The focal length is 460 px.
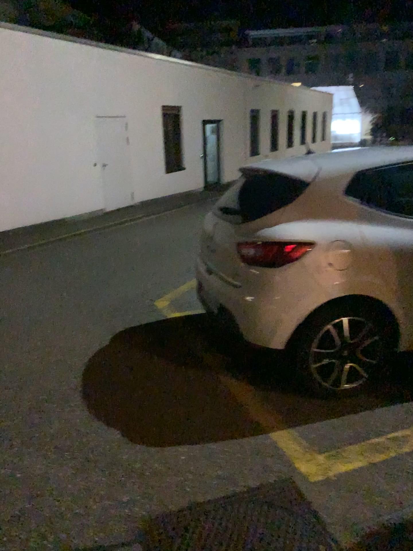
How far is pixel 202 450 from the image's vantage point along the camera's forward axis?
229 centimetres

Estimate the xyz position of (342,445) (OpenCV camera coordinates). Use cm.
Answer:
(67, 87, 225)

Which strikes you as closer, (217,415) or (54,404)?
(217,415)

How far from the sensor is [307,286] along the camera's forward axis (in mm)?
2434

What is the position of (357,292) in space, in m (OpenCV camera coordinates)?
(0.81, 0.12, 2.43)

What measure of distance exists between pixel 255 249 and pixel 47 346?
191 cm

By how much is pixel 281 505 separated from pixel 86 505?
32.9 inches

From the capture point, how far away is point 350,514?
181 cm

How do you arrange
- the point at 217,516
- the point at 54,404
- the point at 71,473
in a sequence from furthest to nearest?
the point at 54,404
the point at 71,473
the point at 217,516

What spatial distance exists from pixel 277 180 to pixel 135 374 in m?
1.58

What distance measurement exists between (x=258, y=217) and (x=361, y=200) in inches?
23.5

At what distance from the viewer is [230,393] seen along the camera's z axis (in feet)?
9.11

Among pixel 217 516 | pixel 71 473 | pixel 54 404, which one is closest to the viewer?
pixel 217 516

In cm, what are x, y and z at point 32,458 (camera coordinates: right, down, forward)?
(-86, 94, 228)

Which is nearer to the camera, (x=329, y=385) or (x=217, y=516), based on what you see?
(x=217, y=516)

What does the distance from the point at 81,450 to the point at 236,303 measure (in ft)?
4.09

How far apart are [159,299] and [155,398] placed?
1.81m

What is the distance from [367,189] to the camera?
2.54 m

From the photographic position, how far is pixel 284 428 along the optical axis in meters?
2.41

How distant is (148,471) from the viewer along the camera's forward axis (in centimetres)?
215

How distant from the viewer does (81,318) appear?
4109 mm

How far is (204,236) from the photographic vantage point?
3.54 m

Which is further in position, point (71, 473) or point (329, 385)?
point (329, 385)
